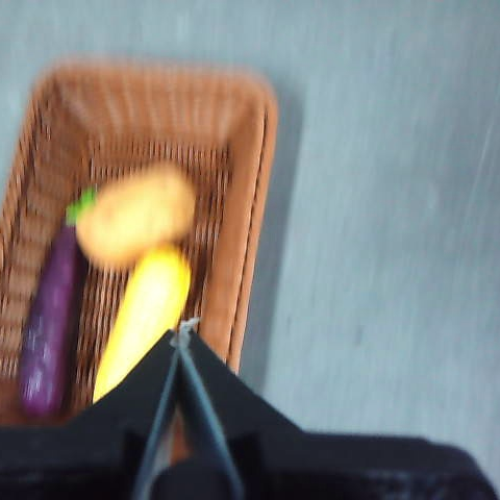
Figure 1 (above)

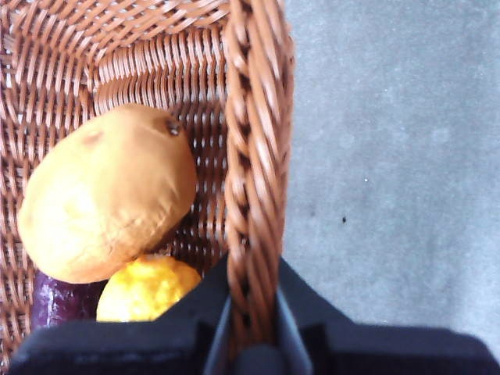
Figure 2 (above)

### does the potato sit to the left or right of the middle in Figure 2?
left

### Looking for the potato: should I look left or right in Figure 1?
left

